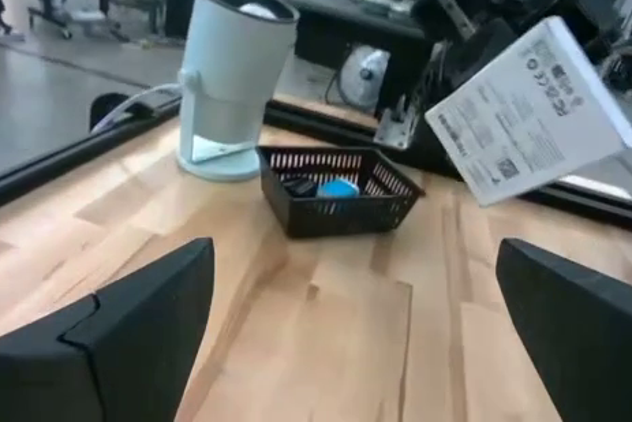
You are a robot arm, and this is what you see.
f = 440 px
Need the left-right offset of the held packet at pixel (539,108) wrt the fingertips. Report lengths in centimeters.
That's 12 centimeters to the right.
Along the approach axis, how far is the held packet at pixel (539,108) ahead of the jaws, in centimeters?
The held packet at pixel (539,108): 16 centimeters.
